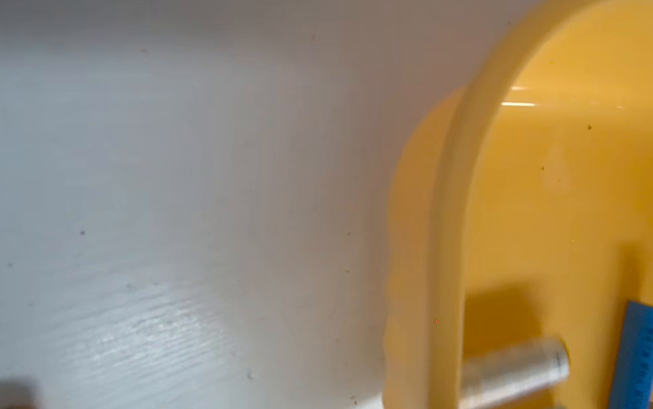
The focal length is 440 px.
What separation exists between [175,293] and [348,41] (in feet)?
0.30

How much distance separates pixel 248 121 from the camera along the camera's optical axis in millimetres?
140

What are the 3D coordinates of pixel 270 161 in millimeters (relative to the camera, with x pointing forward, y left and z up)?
(147, 16, 12)

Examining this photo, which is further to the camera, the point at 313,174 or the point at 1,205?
the point at 313,174

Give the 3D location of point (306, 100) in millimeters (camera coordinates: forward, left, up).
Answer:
(144, 5, 30)

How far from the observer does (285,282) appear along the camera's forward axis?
0.16 meters

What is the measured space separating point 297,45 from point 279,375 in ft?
0.37

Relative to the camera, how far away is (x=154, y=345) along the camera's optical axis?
6.14 inches

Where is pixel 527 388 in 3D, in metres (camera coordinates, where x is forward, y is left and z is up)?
(0.141, -0.070, -0.061)

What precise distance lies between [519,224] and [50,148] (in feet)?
0.43

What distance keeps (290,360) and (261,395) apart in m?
0.02

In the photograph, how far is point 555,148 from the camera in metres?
0.14

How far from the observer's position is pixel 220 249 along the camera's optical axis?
0.15 m

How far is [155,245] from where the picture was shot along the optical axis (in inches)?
5.69

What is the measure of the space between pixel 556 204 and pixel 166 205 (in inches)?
4.93

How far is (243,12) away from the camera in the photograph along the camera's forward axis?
130mm

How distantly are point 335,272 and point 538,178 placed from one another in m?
0.08

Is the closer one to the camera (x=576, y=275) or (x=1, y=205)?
(x=1, y=205)

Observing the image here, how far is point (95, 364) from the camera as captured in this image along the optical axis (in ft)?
0.50

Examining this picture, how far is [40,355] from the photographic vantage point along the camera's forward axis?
14.5 centimetres
